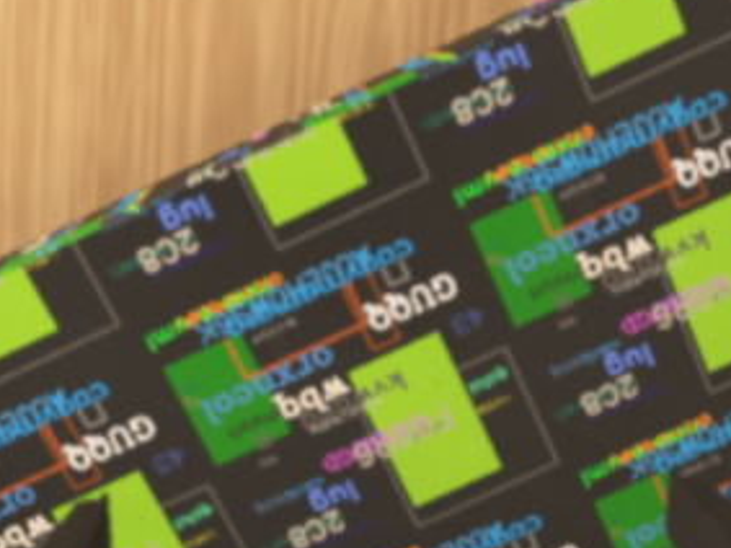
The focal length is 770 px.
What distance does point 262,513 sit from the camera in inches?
5.93

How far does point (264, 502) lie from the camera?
0.150m

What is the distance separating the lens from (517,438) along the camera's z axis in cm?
15.1

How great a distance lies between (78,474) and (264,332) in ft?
0.143

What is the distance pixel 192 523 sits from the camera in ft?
0.492

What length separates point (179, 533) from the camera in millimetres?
150

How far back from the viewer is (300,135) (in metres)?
0.130

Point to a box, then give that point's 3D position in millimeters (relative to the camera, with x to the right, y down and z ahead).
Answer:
[399,386], at (6, 20, 146)

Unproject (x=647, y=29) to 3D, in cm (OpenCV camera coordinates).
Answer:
(4.8, -4.2, 13.0)

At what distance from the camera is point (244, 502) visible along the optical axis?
0.150m

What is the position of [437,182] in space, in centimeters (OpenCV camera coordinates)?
(1.2, -1.7, 13.5)

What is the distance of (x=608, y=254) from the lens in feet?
0.465
